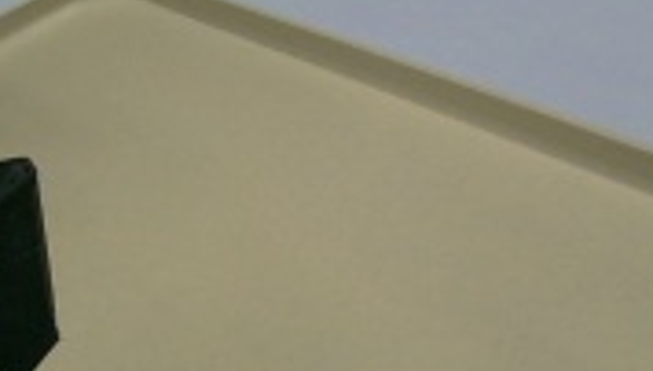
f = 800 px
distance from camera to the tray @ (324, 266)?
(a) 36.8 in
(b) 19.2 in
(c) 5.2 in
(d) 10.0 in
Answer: (d) 10.0 in
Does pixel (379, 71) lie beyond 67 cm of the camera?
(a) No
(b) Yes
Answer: (a) No
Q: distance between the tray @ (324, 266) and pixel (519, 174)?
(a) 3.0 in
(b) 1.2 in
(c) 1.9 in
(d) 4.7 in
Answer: (a) 3.0 in
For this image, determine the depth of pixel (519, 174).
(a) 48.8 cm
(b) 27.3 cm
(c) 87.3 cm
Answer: (b) 27.3 cm
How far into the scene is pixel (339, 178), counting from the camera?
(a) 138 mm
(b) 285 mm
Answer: (b) 285 mm
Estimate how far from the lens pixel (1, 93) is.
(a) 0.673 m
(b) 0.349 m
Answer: (b) 0.349 m
